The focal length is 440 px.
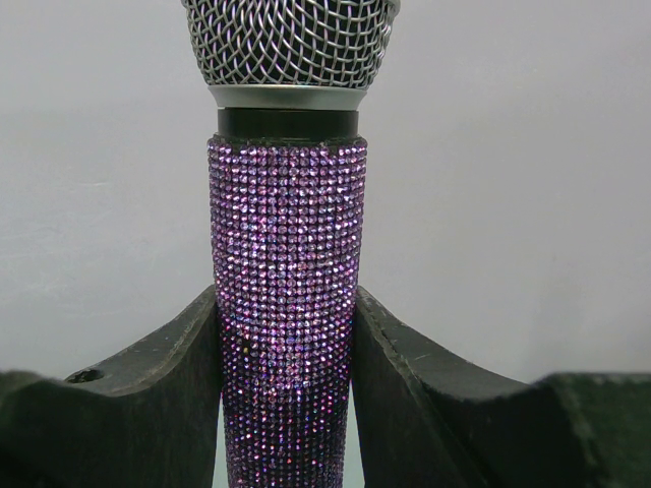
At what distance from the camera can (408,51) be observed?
61.2cm

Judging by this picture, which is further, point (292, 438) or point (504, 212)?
point (504, 212)

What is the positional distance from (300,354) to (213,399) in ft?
0.088

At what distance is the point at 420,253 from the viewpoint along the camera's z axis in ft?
2.272

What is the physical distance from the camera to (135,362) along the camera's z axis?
8.0cm

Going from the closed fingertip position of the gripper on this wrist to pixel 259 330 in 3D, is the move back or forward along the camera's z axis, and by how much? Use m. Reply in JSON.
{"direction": "back", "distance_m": 0.042}

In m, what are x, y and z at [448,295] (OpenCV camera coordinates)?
(0.184, 0.078, 0.682)

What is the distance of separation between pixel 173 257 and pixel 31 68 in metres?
0.344

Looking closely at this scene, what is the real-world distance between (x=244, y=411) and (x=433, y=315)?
0.629 metres

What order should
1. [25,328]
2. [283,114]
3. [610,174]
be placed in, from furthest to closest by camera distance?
1. [25,328]
2. [610,174]
3. [283,114]

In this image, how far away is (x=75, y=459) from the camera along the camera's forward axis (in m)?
0.047

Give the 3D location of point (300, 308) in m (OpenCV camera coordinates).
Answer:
(-0.006, 0.016, 0.106)

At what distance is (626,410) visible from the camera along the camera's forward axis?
1.37 inches

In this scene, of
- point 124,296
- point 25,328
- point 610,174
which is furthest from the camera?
point 124,296

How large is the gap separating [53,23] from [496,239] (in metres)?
0.627

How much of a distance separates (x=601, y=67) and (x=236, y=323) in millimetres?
535

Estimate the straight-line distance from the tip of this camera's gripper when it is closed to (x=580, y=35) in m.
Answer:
0.508

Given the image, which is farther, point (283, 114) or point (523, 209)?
point (523, 209)

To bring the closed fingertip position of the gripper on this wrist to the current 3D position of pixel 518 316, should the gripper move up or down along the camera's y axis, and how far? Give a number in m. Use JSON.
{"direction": "down", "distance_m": 0.083}

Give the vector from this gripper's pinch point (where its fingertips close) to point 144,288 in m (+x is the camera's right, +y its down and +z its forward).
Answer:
(-0.286, 0.056, 0.551)

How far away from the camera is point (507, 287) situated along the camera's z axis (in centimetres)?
62.2

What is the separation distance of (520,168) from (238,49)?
0.549 meters

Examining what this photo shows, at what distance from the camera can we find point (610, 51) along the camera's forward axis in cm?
48.1

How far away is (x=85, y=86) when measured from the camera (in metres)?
0.546

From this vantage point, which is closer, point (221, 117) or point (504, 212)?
point (221, 117)

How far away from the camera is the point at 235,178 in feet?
0.327

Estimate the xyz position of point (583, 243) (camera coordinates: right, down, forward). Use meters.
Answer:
(0.308, -0.001, 0.549)
